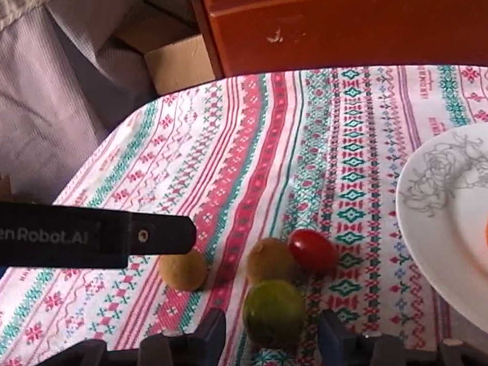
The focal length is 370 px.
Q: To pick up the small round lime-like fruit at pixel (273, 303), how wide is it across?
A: About 2.8 centimetres across.
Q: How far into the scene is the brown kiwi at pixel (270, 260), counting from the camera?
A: Around 18.5 centimetres.
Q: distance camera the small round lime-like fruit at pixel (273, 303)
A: It's about 16.5 centimetres away.
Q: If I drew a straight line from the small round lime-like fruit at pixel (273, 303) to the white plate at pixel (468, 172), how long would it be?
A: Looks like 16.2 centimetres.
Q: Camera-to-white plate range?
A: That's 22.5 centimetres.
